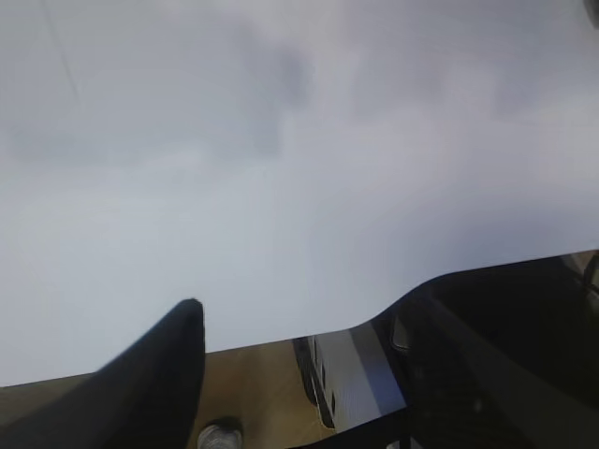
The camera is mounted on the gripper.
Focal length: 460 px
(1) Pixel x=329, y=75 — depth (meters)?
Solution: 0.204 meters.
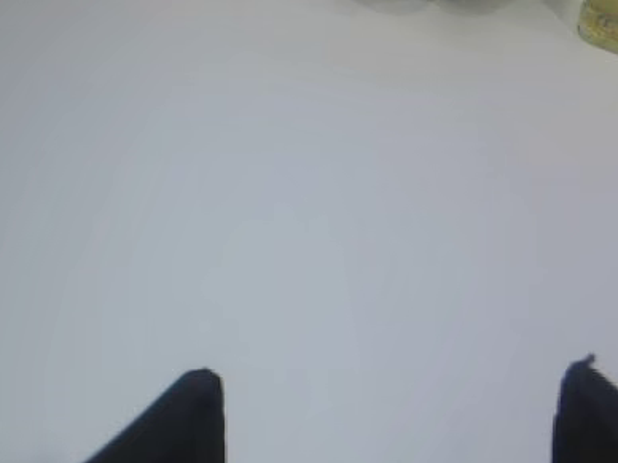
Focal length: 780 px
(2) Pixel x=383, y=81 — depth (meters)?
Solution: 0.466 meters.
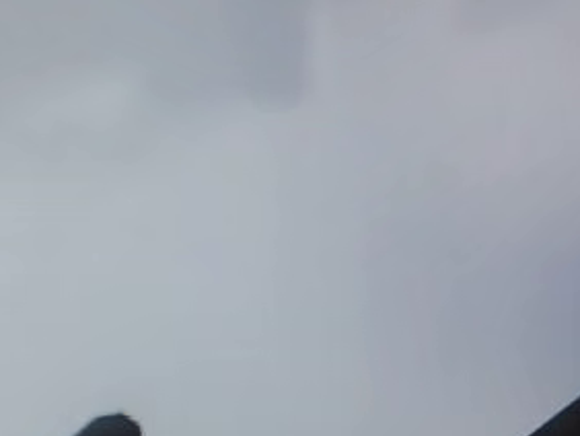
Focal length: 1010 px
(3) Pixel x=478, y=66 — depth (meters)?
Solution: 0.213 meters.
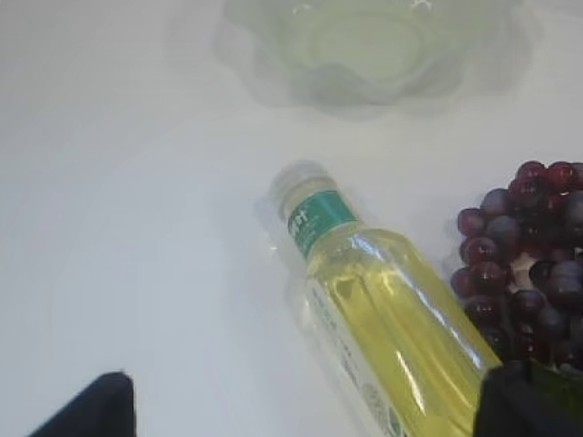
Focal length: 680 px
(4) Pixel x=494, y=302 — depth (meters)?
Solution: 0.374 meters.
